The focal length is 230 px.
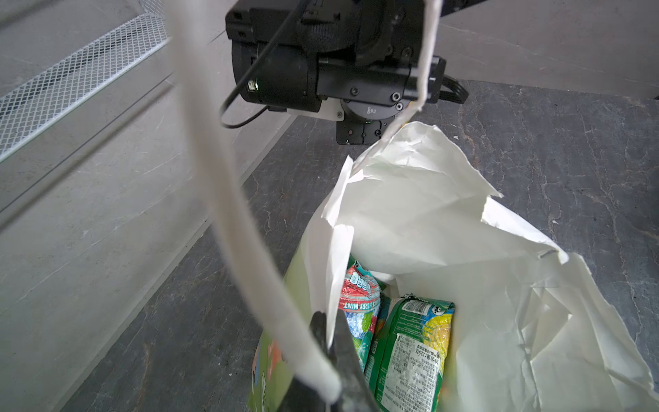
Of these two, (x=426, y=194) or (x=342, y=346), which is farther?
(x=426, y=194)

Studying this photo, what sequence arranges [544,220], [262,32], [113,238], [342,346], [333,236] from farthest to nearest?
[113,238] → [544,220] → [262,32] → [333,236] → [342,346]

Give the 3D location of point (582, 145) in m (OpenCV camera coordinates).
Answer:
(0.440, -0.080, 0.399)

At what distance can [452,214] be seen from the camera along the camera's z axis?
6.73 inches

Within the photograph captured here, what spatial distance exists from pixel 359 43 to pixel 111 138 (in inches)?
15.74

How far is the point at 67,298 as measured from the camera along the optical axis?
349mm

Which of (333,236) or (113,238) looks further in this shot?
(113,238)

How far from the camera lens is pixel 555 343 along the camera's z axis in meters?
0.15

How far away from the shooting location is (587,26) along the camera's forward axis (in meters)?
0.43

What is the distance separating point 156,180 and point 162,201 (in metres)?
0.04

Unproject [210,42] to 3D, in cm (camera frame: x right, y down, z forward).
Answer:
(-21.6, -25.9, 41.8)

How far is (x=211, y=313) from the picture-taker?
38.2 cm

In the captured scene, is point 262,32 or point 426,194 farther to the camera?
point 426,194

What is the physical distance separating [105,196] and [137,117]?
123 mm

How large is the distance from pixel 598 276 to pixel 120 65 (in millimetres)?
618

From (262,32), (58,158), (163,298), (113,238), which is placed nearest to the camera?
(262,32)

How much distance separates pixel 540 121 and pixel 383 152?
18.98 inches

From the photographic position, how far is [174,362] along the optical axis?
0.35 metres

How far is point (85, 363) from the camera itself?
1.251 feet

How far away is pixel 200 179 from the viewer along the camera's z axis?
476mm

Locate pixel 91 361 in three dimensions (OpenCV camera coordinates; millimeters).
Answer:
(-395, 259, 382)

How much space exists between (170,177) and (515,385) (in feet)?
1.73

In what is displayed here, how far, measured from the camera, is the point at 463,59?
57.4 cm
